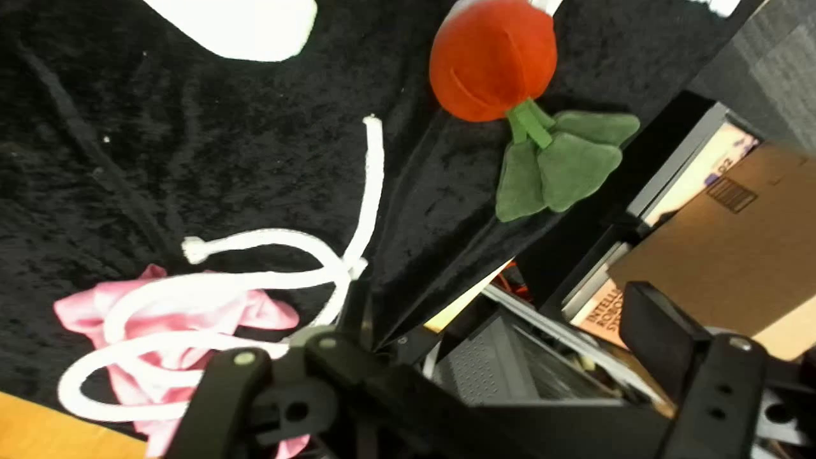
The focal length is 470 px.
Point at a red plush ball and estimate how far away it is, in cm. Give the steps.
Position in the image: (494, 55)
Edge pixels: (430, 60), (556, 60)
Span in pixels = 556 - 430 = 126 px
Real span ≈ 7.7 cm
Distance = focal length · real span / span in pixels = 470 · 7.7 / 126 = 28.7 cm
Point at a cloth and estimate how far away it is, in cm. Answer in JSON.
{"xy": [247, 310], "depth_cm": 39.0}
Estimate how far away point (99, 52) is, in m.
0.322
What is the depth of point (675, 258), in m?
0.749
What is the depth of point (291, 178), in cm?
37.5
